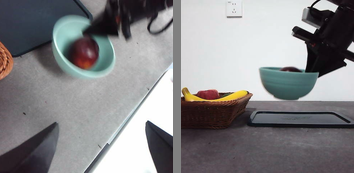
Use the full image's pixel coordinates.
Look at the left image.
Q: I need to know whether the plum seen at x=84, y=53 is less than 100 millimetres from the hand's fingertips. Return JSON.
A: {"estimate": false}
